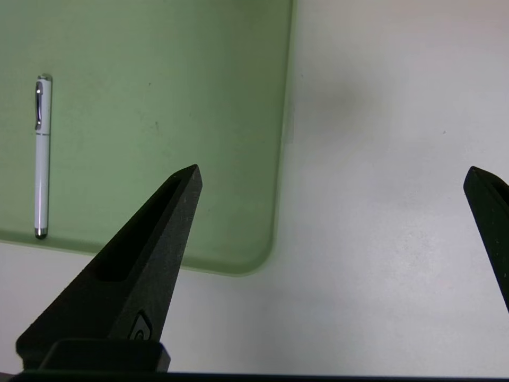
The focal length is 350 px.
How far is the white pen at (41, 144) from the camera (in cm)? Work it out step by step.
True span ~ 13.9 cm
Edge pixels: (39, 238), (44, 75)
Span in the image = sqrt((44 - 39)**2 + (238 - 75)**2) = 163 px
Distance = focal length * true span / span in the image = 350 * 13.9 / 163 = 29.8 cm
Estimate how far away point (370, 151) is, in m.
0.272
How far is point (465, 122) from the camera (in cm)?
26.4
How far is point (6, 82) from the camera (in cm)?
29.1
